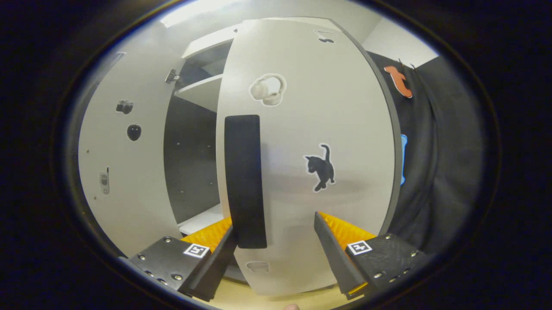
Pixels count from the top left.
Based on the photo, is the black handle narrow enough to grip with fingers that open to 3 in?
Yes

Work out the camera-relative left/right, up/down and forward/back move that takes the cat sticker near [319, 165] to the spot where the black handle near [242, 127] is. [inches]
Left by 3.0 in, then up by 1.5 in, then back by 1.5 in

